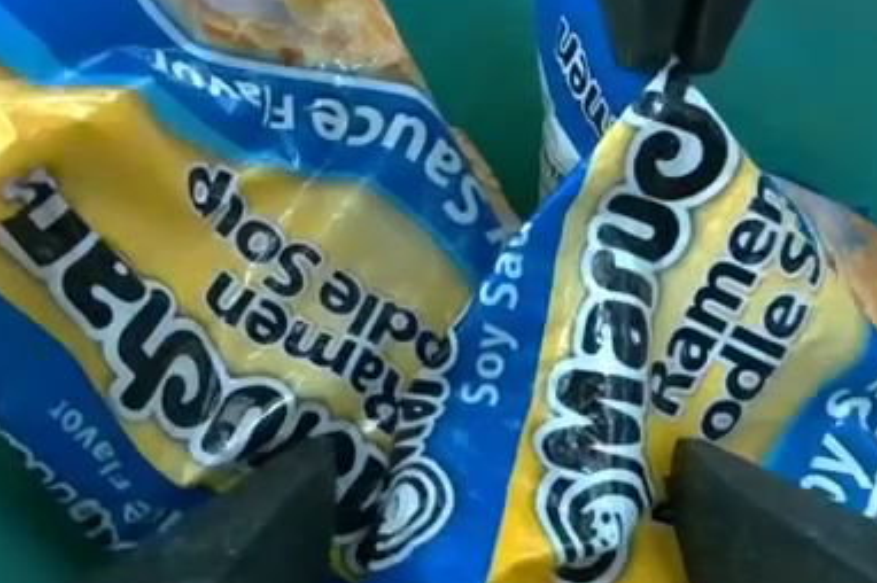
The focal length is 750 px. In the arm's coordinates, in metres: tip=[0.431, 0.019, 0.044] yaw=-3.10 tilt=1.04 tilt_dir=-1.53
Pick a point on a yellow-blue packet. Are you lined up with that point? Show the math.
Yellow-blue packet: pixel (689, 308)
Spot straight below the gripper: (507, 469)
Gap right in the image ≈ 0.024 m
Gap up in the image ≈ 0.012 m
Image right, in the arm's axes = (cos(yaw), sin(yaw)) = (cos(-3.10), sin(-3.10)) = (-0.999, -0.042)
Image up, in the arm's axes = (-sin(yaw), cos(yaw)) = (0.042, -0.999)
Move = gap right × image right + gap up × image up = 0.024 × (-0.999, -0.042) + 0.012 × (0.042, -0.999) = (-0.023, -0.013) m
Goal = tip + move = (0.431, 0.019) + (-0.023, -0.013) = (0.408, 0.006) m
Distance to move = √((-0.023)² + (-0.013)²) = 0.026 m
Lined up (within 0.02 m)? 0.026 ≥ 0.02, so no
